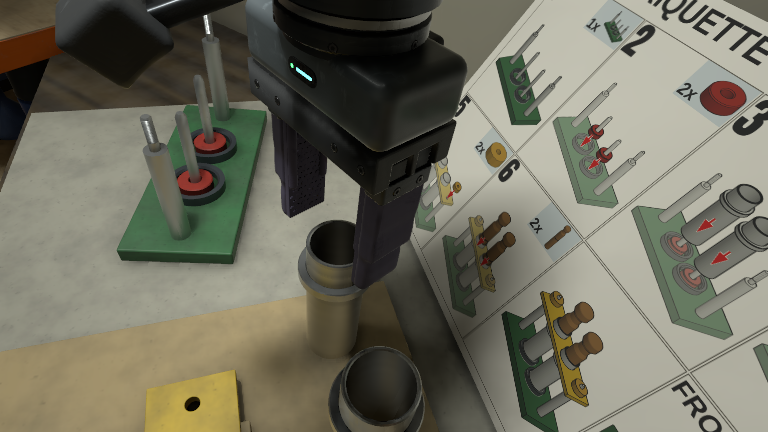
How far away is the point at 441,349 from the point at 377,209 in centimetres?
22.0

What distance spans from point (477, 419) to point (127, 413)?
254 mm

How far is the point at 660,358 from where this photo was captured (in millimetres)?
261

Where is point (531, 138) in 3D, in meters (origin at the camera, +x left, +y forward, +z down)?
(-0.124, 0.370, -0.065)

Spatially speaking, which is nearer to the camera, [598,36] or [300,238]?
[598,36]

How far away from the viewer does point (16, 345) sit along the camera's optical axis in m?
0.338

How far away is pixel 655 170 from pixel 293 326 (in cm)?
29.3

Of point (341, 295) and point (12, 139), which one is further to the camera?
point (12, 139)

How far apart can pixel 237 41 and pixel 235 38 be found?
11 mm

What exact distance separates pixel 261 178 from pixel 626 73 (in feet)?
1.213

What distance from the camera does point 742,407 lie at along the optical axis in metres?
0.228

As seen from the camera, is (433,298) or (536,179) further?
(433,298)

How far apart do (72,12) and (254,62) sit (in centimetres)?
8.8

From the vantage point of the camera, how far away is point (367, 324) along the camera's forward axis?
378mm

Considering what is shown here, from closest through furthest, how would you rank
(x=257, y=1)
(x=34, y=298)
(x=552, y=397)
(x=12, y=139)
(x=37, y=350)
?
(x=257, y=1) → (x=552, y=397) → (x=37, y=350) → (x=34, y=298) → (x=12, y=139)

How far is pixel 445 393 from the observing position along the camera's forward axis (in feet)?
1.156

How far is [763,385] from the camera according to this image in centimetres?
22.4

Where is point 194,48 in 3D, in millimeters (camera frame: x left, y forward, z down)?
(298, 692, -264)

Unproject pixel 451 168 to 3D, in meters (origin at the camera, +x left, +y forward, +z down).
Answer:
(-0.067, 0.435, -0.047)

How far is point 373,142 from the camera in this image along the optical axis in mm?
166

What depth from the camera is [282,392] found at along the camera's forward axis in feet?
1.081

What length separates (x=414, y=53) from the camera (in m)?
0.169

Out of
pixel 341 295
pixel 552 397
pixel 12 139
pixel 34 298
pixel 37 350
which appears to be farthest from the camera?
pixel 12 139
